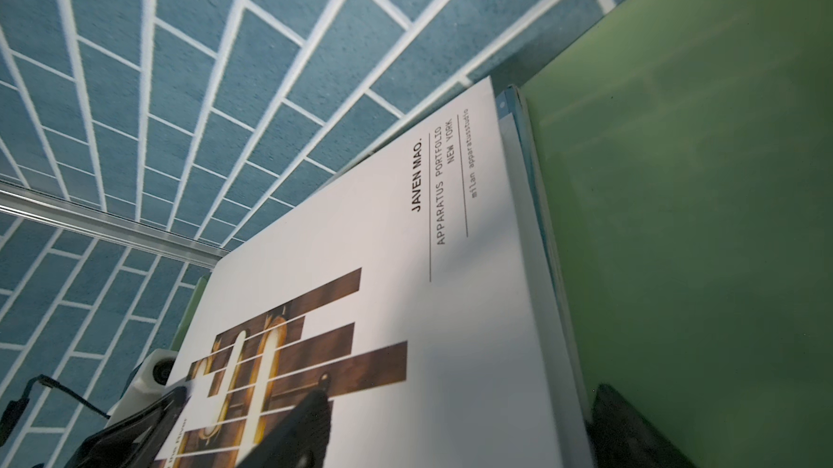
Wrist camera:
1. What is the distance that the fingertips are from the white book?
2.3 in.
